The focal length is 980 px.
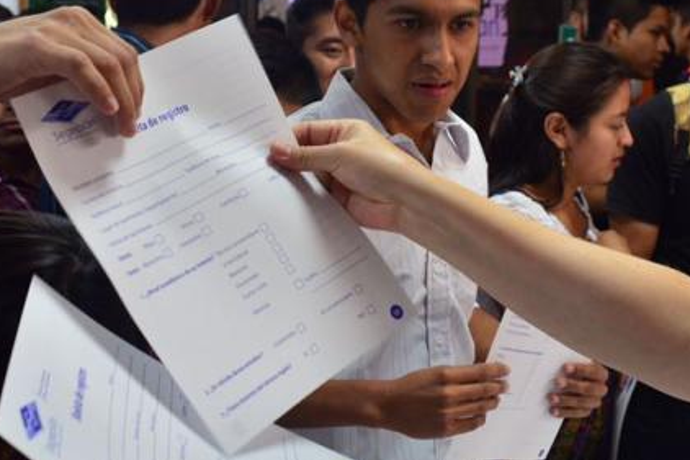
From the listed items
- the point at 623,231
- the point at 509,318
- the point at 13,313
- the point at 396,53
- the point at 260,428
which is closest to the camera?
the point at 260,428

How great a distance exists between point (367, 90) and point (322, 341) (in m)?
0.85

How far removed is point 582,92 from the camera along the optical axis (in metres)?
2.03

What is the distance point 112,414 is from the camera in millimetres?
606

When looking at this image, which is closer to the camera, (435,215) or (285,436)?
(285,436)

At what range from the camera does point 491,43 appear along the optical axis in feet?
17.5

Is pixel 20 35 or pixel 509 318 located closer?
pixel 20 35

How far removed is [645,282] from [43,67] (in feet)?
1.91

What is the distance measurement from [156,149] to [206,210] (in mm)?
60

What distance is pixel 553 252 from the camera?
3.14ft

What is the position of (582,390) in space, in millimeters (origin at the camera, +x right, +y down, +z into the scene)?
(316, 214, 1351)

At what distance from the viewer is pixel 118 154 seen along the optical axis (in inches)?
27.6

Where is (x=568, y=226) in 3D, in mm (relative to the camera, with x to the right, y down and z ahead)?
(448, -8, 2027)

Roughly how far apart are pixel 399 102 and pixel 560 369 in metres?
0.46

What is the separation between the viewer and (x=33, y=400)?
1.76ft

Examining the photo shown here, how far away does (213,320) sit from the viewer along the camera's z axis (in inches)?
27.2

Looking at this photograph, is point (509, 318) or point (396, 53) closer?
point (509, 318)

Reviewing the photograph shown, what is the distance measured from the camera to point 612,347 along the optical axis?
3.13 feet

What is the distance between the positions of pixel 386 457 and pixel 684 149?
42.4 inches

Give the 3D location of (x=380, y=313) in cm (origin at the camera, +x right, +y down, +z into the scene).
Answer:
(3, 7, 81)

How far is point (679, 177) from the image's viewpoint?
2.12 meters

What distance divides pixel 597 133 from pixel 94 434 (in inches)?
63.7

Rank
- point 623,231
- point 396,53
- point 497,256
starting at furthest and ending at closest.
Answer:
point 623,231 > point 396,53 > point 497,256
